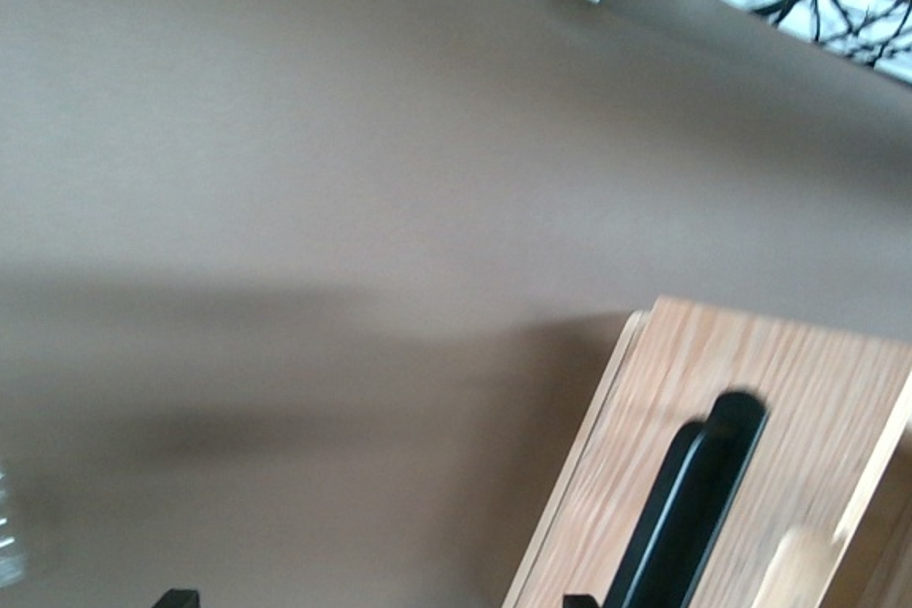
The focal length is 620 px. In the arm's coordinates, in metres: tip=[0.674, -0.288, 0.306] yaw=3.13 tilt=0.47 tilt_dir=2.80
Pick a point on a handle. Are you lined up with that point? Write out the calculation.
Handle: pixel (687, 508)
Going straight down, the gripper lands at: (206, 327)
Error right in the image ≈ 0.165 m
Error up in the image ≈ -0.045 m
Image right, in the arm's axes = (cos(yaw), sin(yaw)) = (cos(3.13), sin(3.13)) = (-1.000, 0.012)
Image up, in the arm's axes = (-sin(yaw), cos(yaw)) = (-0.012, -1.000)
Move = error right × image right + error up × image up = 0.165 × (-1.000, 0.012) + (-0.045) × (-0.012, -1.000) = (-0.164, 0.047) m
New position = tip + move = (0.674, -0.288) + (-0.164, 0.047) = (0.510, -0.241) m
Length of the move = √((-0.164)² + 0.047²) = 0.171 m
Lined up (within 0.02 m)? 0.171 ≥ 0.02, so no
